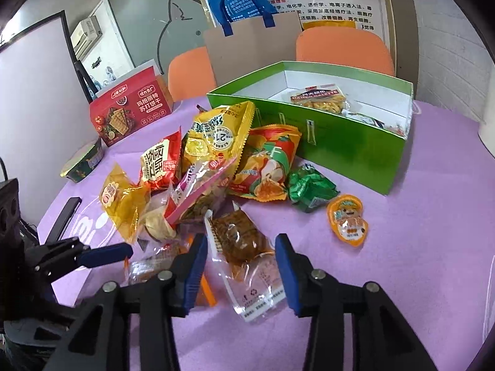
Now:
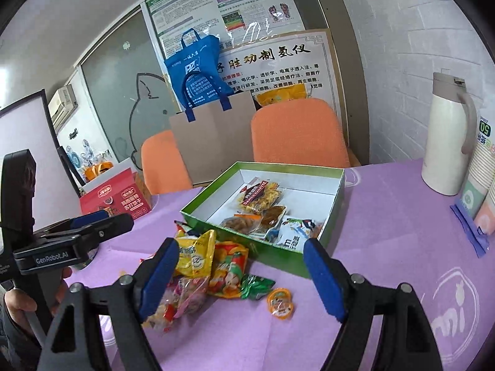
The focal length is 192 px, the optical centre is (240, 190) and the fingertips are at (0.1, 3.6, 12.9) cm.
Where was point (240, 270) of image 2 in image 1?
[287, 160]
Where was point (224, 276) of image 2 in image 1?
[261, 168]
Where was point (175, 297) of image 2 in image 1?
[178, 193]
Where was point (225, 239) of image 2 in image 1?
[266, 122]
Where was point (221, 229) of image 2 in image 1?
[263, 103]
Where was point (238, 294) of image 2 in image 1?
[281, 196]
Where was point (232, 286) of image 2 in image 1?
[272, 182]
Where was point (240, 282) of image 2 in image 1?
[286, 178]
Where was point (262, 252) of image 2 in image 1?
[320, 143]
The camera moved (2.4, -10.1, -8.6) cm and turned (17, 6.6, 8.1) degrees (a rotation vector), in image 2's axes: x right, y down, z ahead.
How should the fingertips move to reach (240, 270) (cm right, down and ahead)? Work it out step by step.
Same point in image 1: (287, 160)
Lens distortion: too large to triangulate
Depth by eye ≈ 27.5 cm
Right of the camera ≈ 0.0 cm
Down from the camera ≈ 12.3 cm
From the fingertips = (right, down, depth) − fingertips = (0.0, 12.3, 27.5) − (0.1, 3.6, 12.9) = (-0.1, 8.7, 14.6) cm
Between the fingers? no
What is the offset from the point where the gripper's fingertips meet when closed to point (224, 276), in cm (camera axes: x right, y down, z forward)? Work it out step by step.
Same point in image 1: (261, 168)
Lens distortion: too large to triangulate
Depth by eye ≈ 27.4 cm
Right of the camera ≈ -2.4 cm
Down from the camera ≈ 13.4 cm
From the fingertips = (right, down, depth) − fingertips = (-2.4, 13.4, 27.4) − (0.1, 3.6, 12.9) = (-2.5, 9.8, 14.5) cm
Between the fingers? no
